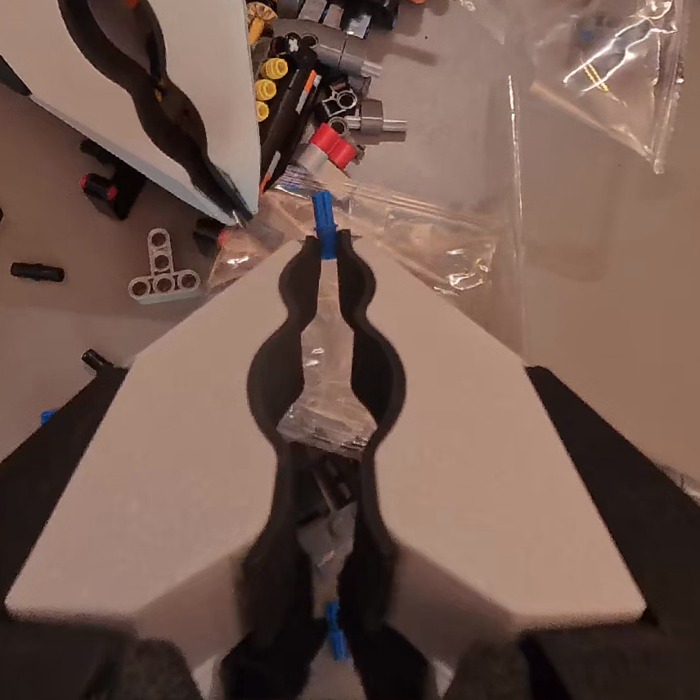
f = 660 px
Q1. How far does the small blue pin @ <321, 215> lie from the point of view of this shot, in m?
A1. 0.153

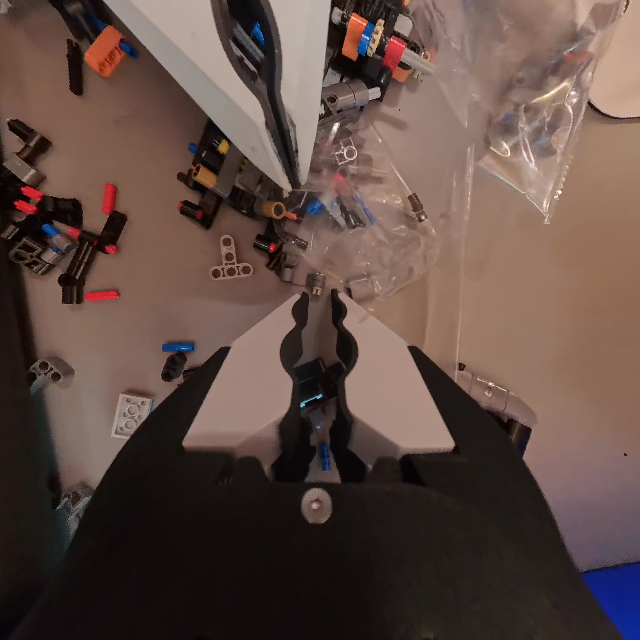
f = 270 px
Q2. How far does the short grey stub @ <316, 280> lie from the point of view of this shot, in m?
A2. 0.151

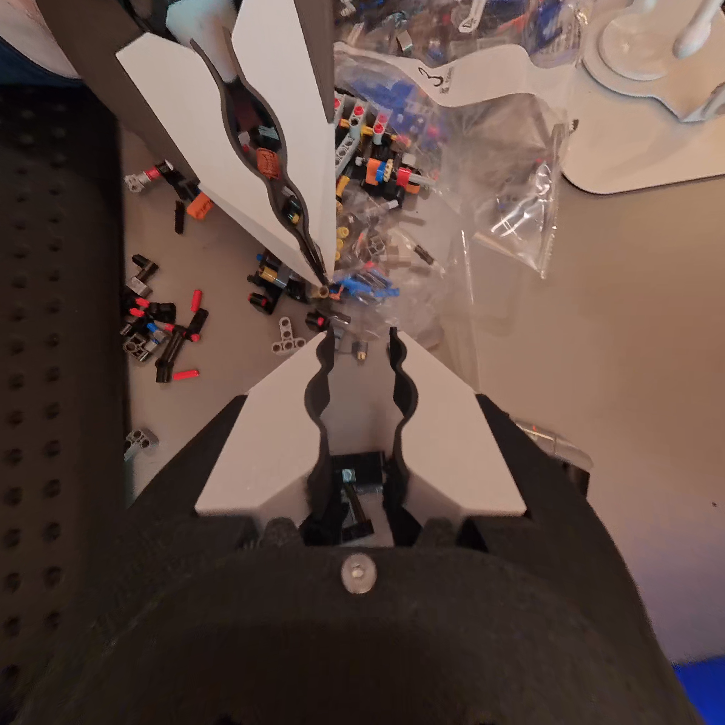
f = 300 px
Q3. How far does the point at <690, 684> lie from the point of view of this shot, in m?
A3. 0.153

